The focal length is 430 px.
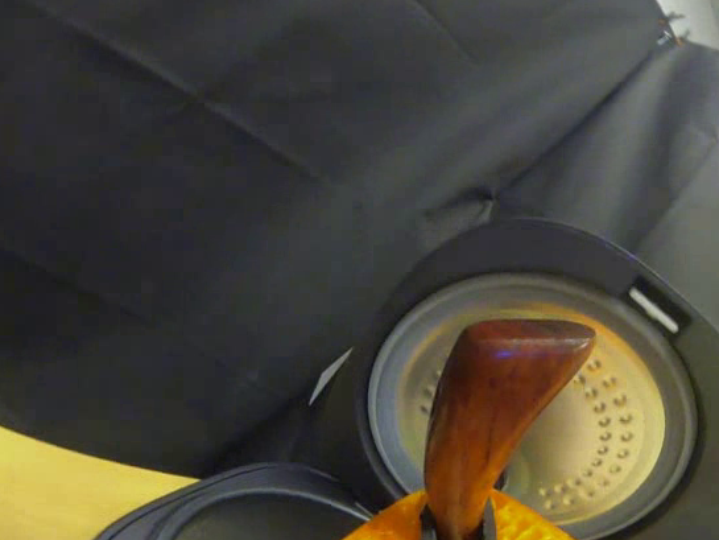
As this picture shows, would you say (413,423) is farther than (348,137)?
No

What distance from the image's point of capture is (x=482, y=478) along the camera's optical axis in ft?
0.30

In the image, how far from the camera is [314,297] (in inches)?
30.27

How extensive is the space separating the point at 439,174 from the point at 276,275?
364 mm

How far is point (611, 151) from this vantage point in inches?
29.70

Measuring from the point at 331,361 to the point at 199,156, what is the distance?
510mm

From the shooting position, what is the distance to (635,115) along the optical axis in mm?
767

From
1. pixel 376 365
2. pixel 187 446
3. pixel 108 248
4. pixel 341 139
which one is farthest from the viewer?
pixel 187 446

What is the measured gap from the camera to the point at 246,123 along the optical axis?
604 millimetres

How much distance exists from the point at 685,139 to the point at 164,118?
99.1 centimetres

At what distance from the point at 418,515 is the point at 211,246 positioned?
0.62m

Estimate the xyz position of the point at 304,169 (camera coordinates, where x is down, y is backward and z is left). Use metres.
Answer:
(-0.185, -0.672, 0.096)

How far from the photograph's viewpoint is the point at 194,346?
0.71m

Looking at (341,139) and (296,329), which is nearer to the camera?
(341,139)

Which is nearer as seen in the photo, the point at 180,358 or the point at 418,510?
the point at 418,510

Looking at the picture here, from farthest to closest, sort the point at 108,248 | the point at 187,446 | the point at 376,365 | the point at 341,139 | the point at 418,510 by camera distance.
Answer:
1. the point at 187,446
2. the point at 341,139
3. the point at 108,248
4. the point at 376,365
5. the point at 418,510

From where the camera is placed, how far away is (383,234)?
775 millimetres

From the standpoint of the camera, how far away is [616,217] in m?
0.68

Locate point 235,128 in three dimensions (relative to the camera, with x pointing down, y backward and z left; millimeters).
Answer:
(-246, -601, 201)

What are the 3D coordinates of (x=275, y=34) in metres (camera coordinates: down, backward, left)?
(-0.410, -0.550, 0.155)

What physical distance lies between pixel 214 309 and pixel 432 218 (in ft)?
1.46

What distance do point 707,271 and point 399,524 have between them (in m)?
0.72

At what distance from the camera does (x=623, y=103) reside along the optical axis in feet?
2.62
